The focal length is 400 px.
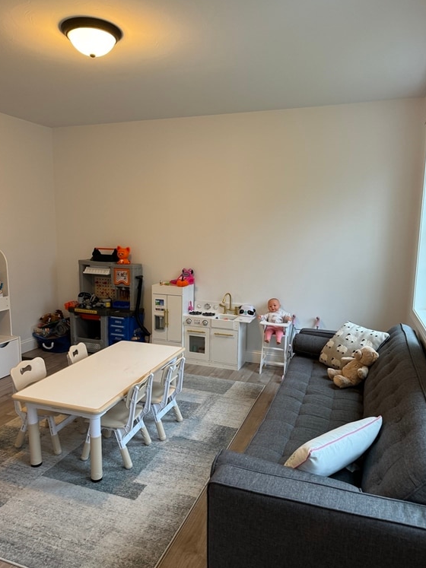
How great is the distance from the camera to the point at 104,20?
2.43 metres

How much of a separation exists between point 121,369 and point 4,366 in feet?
6.37

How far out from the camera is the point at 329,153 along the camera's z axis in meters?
4.11

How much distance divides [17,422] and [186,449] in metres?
1.42

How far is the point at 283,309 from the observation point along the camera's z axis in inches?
175

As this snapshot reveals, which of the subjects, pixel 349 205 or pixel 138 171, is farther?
pixel 138 171

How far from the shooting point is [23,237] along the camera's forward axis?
16.0 feet

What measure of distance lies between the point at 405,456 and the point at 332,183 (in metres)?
3.20

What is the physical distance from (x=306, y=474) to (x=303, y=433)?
0.76 m

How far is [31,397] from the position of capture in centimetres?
238

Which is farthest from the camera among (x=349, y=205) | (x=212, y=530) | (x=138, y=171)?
(x=138, y=171)

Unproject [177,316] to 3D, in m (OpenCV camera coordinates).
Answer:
(-0.41, 0.38, 4.60)

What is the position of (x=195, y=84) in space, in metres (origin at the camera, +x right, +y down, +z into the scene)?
(-0.16, -1.73, 3.47)

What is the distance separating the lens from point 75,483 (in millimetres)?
2426

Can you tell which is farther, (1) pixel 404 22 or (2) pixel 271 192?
(2) pixel 271 192

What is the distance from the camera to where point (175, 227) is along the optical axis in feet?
15.8

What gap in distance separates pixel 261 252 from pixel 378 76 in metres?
1.99

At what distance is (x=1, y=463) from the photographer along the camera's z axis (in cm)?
263

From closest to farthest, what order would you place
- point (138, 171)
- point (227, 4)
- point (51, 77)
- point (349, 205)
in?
point (227, 4)
point (51, 77)
point (349, 205)
point (138, 171)

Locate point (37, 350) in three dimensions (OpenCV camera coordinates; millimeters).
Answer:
(-2212, 844, 5041)

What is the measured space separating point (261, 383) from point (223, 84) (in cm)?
283

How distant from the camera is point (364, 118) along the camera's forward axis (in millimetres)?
3935

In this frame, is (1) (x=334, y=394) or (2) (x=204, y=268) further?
(2) (x=204, y=268)
